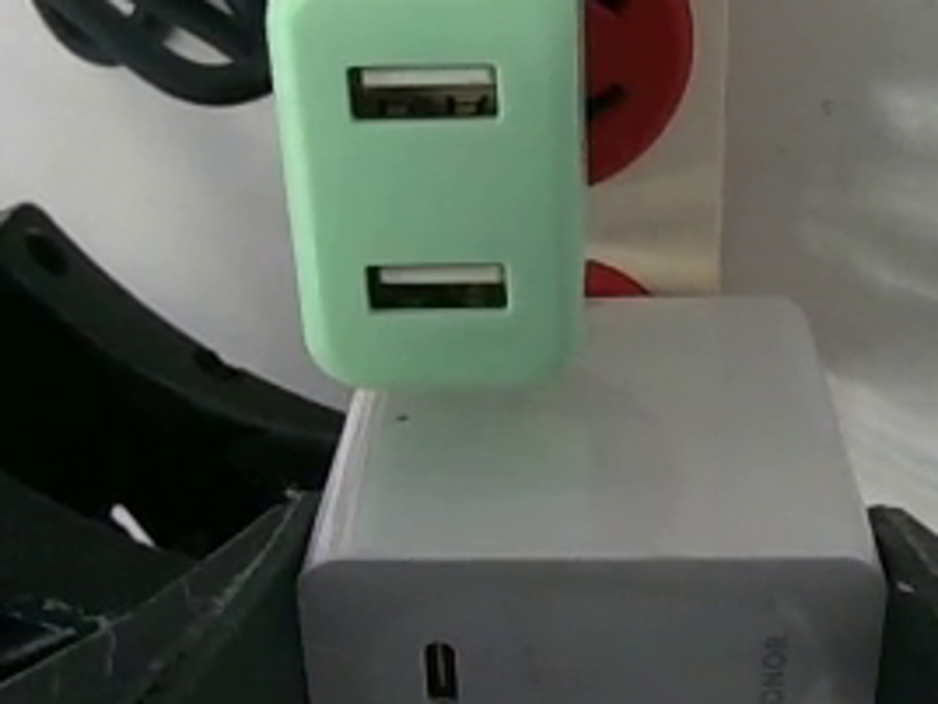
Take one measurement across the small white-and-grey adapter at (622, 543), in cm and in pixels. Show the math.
Physical size ≈ 5.0 cm
Edges: (311, 549), (868, 539)
Size in the image = √((868 - 311)² + (549 - 539)²) = 557 px
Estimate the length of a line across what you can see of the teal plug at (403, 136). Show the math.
Physical size ≈ 2.6 cm
Edges: (281, 136), (582, 136)
Size in the image = 582 - 281 = 301 px
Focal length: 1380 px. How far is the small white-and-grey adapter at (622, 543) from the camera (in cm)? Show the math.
Distance from the camera = focal length · physical size / size in the image = 1380 · 5.0 / 557 = 12.4 cm
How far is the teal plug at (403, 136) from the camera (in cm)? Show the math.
Distance from the camera = focal length · physical size / size in the image = 1380 · 2.6 / 301 = 11.9 cm
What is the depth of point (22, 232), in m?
0.220
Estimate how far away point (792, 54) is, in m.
0.182
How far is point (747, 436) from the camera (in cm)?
14.0
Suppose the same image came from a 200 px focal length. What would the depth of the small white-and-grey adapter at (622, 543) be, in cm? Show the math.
Distance from the camera = focal length · physical size / size in the image = 200 · 5.0 / 557 = 1.8 cm
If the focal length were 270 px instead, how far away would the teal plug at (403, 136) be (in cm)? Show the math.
Distance from the camera = focal length · physical size / size in the image = 270 · 2.6 / 301 = 2.3 cm
